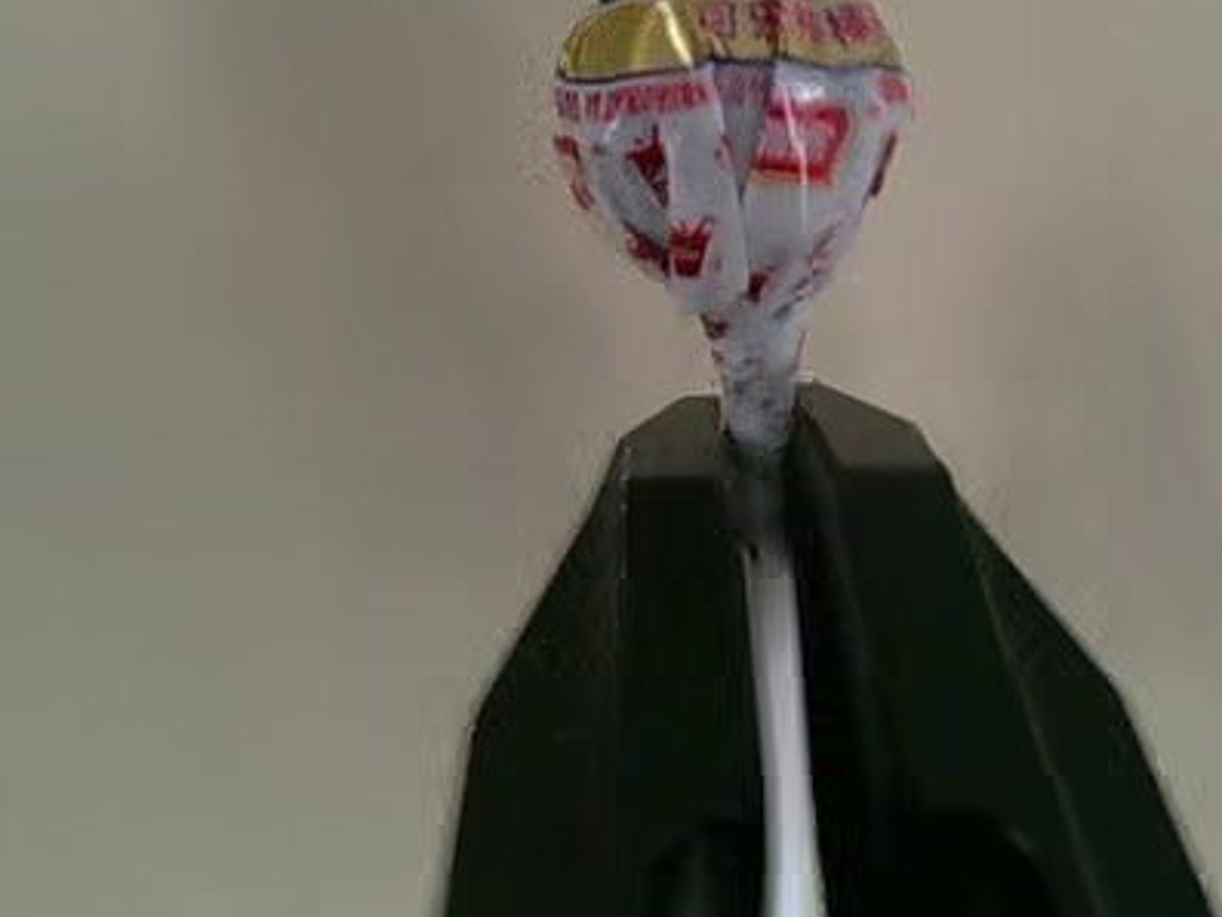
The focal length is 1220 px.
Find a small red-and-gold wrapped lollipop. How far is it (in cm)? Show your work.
Location: (731, 133)
Edge pixels: (551, 105), (858, 232)
Size in the image = sqrt((858 - 551)^2 + (232 - 105)^2) = 332 px
Real size ≈ 2.3 cm
Distance from the camera = focal length * real size / size in the image = 1220 * 2.3 / 332 = 8.5 cm
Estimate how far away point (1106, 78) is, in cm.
12.0
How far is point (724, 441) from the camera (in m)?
0.09
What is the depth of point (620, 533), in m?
0.07
